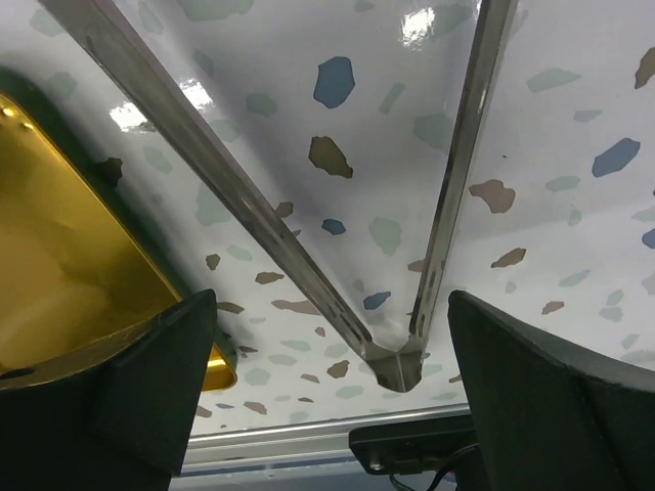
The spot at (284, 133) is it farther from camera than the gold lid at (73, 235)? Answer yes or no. No
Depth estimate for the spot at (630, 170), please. Roughly 141 mm from the viewpoint.
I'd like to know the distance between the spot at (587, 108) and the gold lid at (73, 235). Roughly 195 mm in a straight line.
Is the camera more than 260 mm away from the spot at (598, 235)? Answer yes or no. No
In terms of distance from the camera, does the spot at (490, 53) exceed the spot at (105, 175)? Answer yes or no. No
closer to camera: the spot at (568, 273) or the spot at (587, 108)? The spot at (587, 108), I think.
